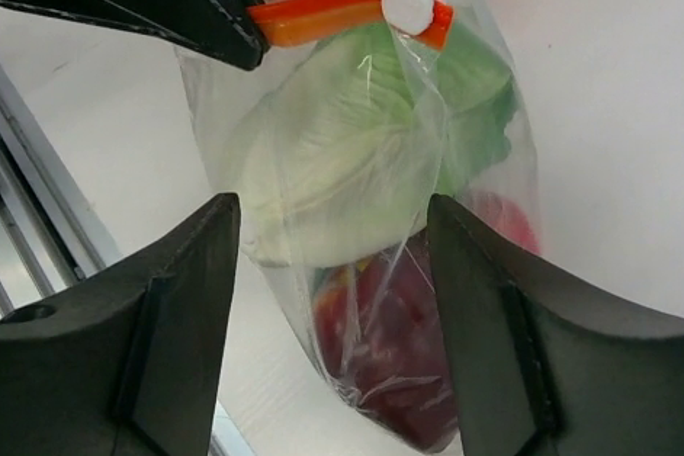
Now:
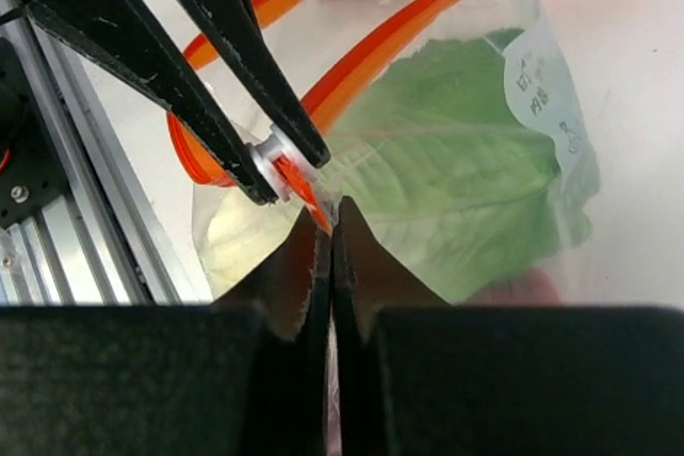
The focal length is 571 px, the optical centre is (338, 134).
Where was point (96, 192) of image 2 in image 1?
[28, 198]
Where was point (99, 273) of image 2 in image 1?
[38, 278]
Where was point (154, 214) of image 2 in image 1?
[95, 215]
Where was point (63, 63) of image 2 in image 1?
out of view
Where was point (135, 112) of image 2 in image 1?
[67, 116]
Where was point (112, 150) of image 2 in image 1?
[44, 155]
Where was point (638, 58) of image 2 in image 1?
[536, 53]
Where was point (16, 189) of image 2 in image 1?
out of view
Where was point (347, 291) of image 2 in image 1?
on the gripper
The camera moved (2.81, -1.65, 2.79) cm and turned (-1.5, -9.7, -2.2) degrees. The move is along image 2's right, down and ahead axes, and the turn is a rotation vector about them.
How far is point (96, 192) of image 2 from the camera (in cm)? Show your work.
In image 1: (28, 198)
Lens distortion: small
Without the rotation = (28, 198) rotated by (1.5, 9.7, 2.2) degrees = (142, 170)
Shift in x = 142 - 96 = 46 px
Pixels from centre = 142 - 338 = -196 px
Depth = (focal length * move right - pixels from centre * move ahead) / shift = (571 * 2.81 - (-196) * 2.79) / 46 = (1604.51 - (-546.84)) / 46 = 2151.35 / 46 = 46.8 cm
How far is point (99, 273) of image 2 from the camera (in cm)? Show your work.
In image 1: (38, 278)
Lens distortion: small
Without the rotation = (38, 278) rotated by (1.5, 9.7, 2.2) degrees = (149, 244)
Shift in x = 149 - 99 = 50 px
Pixels from centre = 149 - 338 = -189 px
Depth = (focal length * move right - pixels from centre * move ahead) / shift = (571 * 2.81 - (-189) * 2.79) / 50 = (1604.51 - (-527.31)) / 50 = 2131.82 / 50 = 42.6 cm
